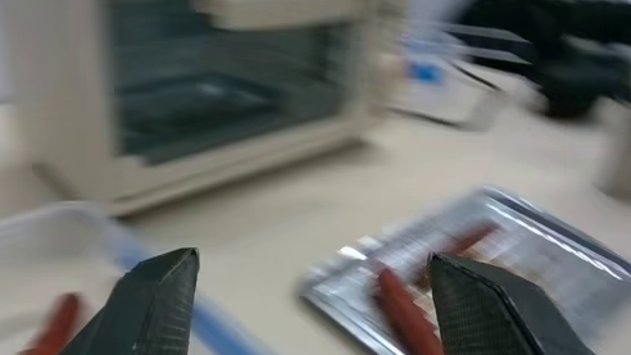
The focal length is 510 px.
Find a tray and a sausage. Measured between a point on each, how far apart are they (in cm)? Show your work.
Tray: at (590, 282), depth: about 35.9 cm
Sausage: at (408, 321), depth: about 29.5 cm
Difference across the image: about 15.1 cm
Depth difference = 35.9 - 29.5 = 6.4 cm
Straight-line distance = sqrt(difference across the image^2 + depth difference^2) = sqrt(15.1^2 + 6.4^2) = 16.4 cm
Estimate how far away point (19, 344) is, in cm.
26.6
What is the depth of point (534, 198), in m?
0.466
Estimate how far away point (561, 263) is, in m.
0.378
